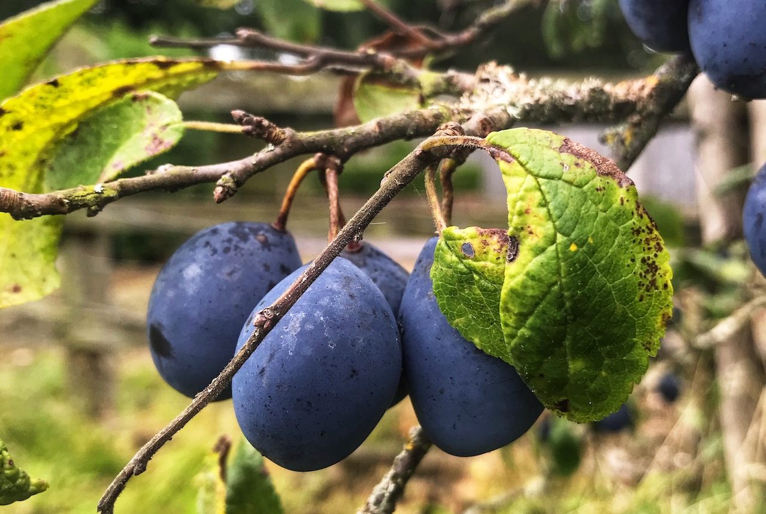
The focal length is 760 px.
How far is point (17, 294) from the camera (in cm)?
13.3
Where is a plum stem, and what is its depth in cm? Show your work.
Position in the image: (333, 197)
Edge pixels: (332, 159), (335, 237)
Size in the image = sqrt((335 - 332)^2 + (237 - 159)^2) = 78 px
Actual size: about 1.3 cm
Depth = focal length * actual size / size in the image = 760 * 1.3 / 78 = 12.7 cm
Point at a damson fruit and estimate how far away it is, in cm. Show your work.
Position in the image: (457, 377)
Edge pixels: (406, 283), (499, 447)
Size in the image = sqrt((499 - 406)^2 + (447 - 283)^2) = 189 px
Actual size: about 2.8 cm
Depth = focal length * actual size / size in the image = 760 * 2.8 / 189 = 11.3 cm
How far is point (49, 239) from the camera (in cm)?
13.5
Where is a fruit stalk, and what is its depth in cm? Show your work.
Position in the image: (293, 192)
Edge pixels: (276, 228), (310, 157)
Size in the image = sqrt((310 - 276)^2 + (228 - 157)^2) = 79 px
Actual size: about 1.4 cm
Depth = focal length * actual size / size in the image = 760 * 1.4 / 79 = 13.5 cm
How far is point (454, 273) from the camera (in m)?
0.105
